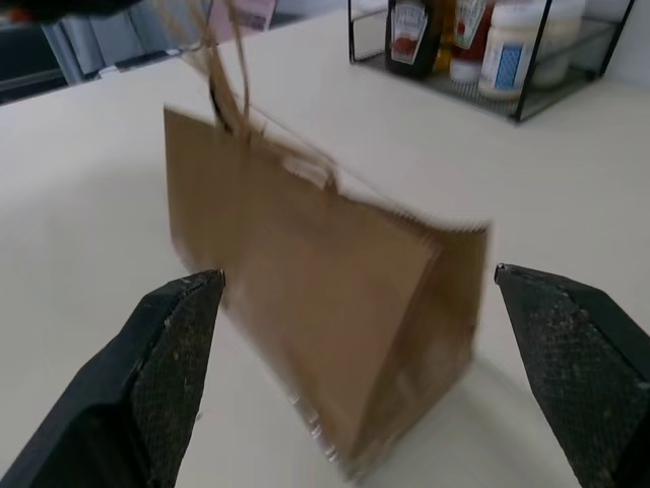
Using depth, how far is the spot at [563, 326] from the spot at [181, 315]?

roughly 2.8 in

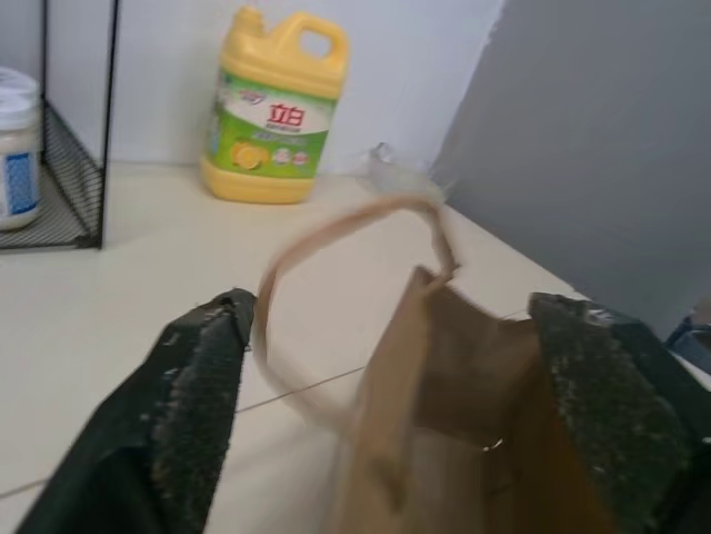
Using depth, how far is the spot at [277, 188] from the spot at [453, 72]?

roughly 17.9 in

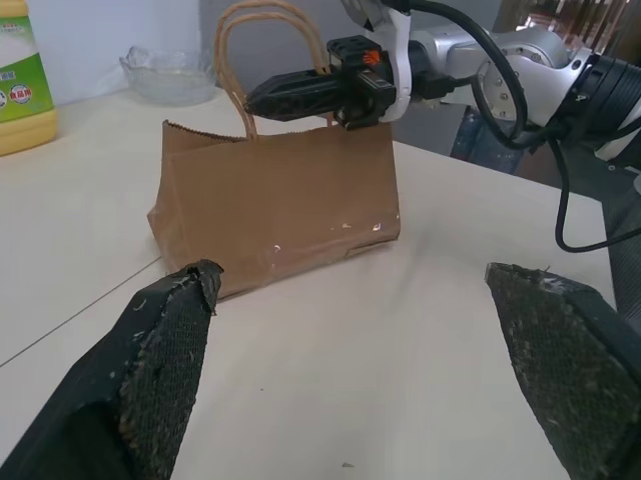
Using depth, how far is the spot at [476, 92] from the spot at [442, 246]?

roughly 6.6 in

